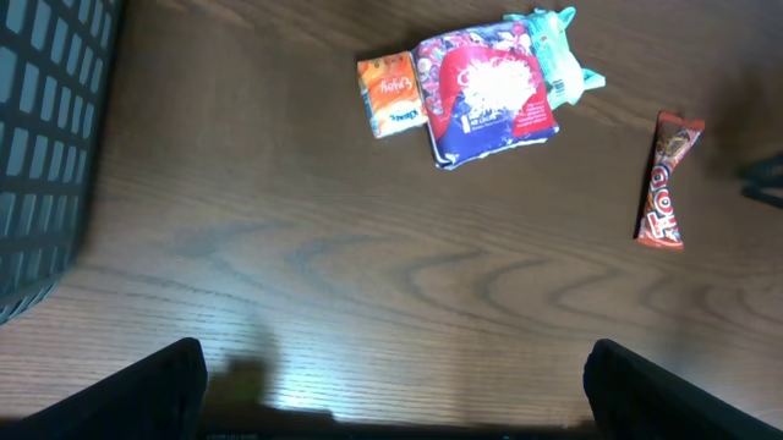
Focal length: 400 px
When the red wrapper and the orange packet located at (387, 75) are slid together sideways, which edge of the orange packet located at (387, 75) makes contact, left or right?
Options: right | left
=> right
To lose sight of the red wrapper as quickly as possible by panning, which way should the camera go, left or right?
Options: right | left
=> left
